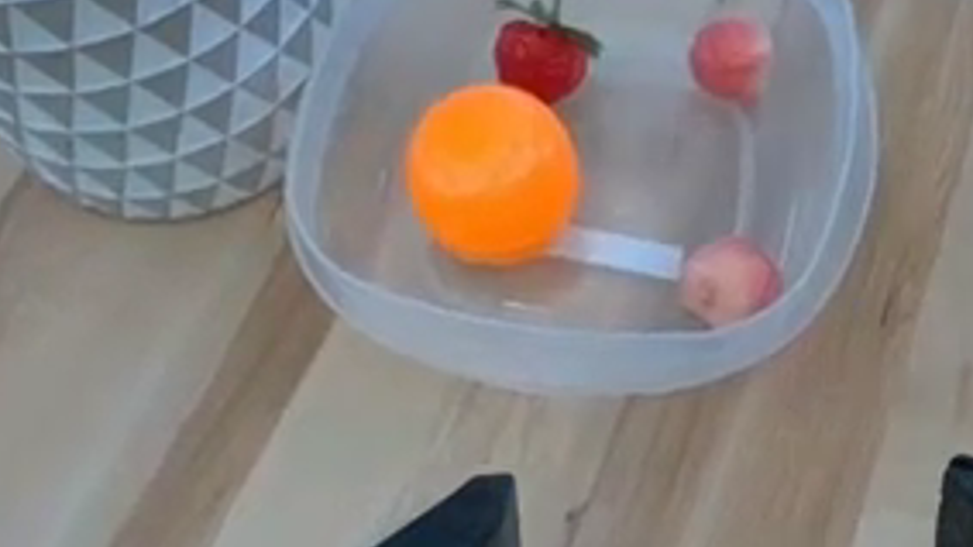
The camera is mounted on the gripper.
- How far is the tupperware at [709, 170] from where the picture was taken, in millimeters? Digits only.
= 382
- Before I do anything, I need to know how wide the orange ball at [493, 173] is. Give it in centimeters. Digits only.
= 5.1
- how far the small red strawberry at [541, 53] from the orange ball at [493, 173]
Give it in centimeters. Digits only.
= 6.1
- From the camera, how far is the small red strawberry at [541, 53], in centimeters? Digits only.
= 36.7
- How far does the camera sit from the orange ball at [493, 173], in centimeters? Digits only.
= 32.7
